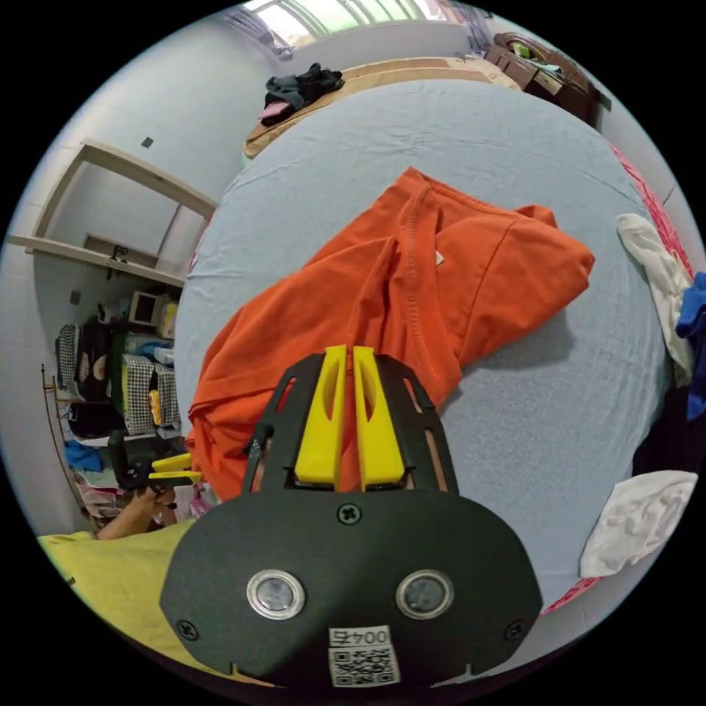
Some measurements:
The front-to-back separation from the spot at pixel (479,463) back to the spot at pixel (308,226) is 5.0 inches.
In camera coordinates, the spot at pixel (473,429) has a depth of 8.8 inches.
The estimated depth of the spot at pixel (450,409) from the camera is 9.3 inches.
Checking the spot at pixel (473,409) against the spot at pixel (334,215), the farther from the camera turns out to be the spot at pixel (334,215).
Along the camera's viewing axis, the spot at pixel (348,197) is 12.4 inches out.
